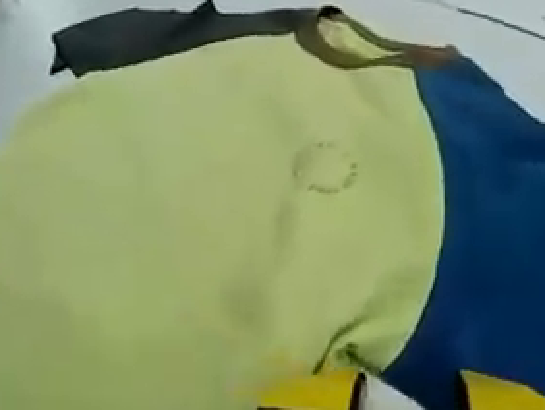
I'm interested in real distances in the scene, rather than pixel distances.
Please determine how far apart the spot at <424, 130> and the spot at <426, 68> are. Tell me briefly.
approx 6.6 centimetres
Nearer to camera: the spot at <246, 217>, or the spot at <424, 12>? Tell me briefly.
The closer one is the spot at <246, 217>.
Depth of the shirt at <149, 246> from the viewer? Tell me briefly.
It's roughly 17.3 centimetres from the lens.
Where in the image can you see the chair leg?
I don't see the chair leg anywhere in the frame.
